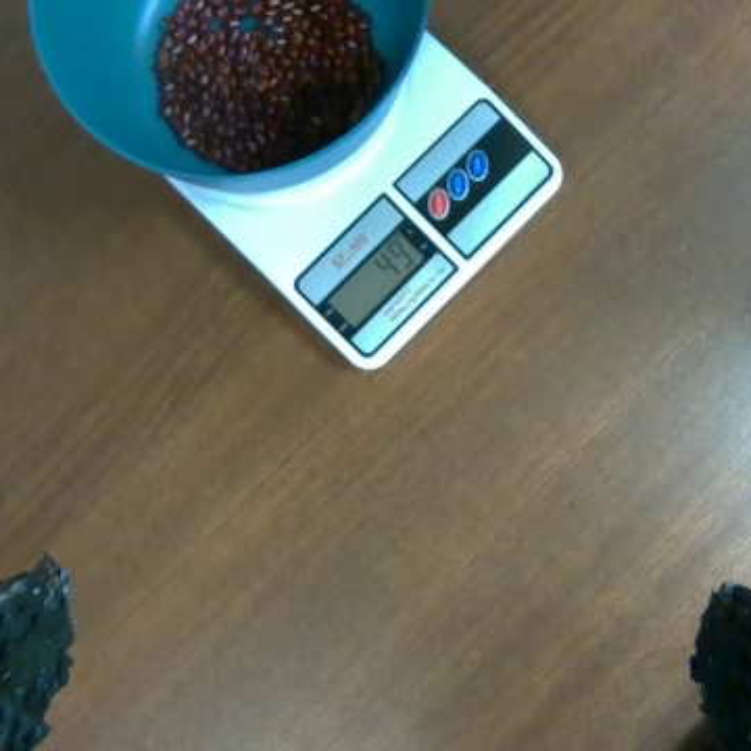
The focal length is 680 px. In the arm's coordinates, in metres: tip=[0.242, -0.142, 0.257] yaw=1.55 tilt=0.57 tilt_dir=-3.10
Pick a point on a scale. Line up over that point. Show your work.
Scale: at (368, 240)
Spot straight below the gripper: (414, 495)
Gap right in the image: about -0.025 m
Gap up in the image: about 0.131 m
Image right, in the arm's axes = (cos(yaw), sin(yaw)) = (cos(1.55), sin(1.55)) = (0.021, 1.000)
Image up, in the arm's axes = (-sin(yaw), cos(yaw)) = (-1.000, 0.021)
Move = gap right * image right + gap up * image up = -0.025 * (0.021, 1.000) + 0.131 * (-1.000, 0.021) = (-0.132, -0.022) m
New position = tip + move = (0.242, -0.142) + (-0.132, -0.022) = (0.110, -0.164) m
Distance to move = sqrt((-0.132)^2 + (-0.022)^2) = 0.134 m
Already lined up (within 0.02 m)? 0.134 >= 0.02, so no
